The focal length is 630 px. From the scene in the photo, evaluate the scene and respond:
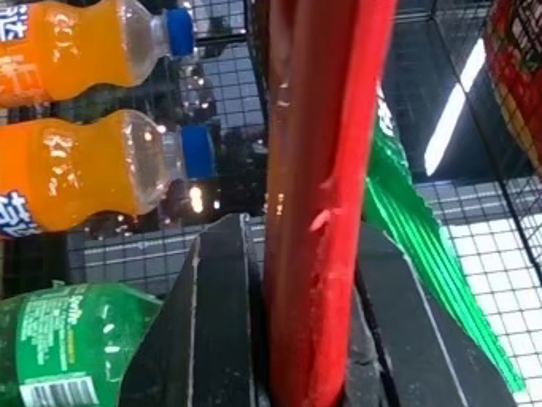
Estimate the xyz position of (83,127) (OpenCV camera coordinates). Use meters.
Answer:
(-0.103, -0.041, 0.336)

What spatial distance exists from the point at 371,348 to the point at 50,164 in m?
0.280

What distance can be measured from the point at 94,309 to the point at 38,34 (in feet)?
0.568

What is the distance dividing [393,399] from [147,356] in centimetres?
2.6

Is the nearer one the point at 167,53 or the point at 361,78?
the point at 361,78

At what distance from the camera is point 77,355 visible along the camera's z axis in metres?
0.270

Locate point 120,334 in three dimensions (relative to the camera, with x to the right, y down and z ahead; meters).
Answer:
(-0.068, 0.059, 0.282)

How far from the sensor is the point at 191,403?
61 mm

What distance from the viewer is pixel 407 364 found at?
2.59 inches

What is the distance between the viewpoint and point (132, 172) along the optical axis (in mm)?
329

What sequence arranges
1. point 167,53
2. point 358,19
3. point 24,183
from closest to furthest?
point 358,19 < point 24,183 < point 167,53

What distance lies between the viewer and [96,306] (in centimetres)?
28.2

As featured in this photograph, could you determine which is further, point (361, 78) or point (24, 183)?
point (24, 183)

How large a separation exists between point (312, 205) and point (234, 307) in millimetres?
22

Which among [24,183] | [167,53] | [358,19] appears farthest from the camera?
[167,53]

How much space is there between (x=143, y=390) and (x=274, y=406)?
0.013 metres

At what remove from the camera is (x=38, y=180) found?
1.028 feet

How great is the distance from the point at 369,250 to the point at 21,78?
329 mm

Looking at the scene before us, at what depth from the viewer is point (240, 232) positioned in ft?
0.274

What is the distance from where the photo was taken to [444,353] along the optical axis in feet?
0.223

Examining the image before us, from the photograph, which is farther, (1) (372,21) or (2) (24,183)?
(2) (24,183)

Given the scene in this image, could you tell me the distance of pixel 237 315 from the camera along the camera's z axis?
7.0 centimetres

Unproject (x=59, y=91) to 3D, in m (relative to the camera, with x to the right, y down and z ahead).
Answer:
(-0.129, -0.069, 0.372)
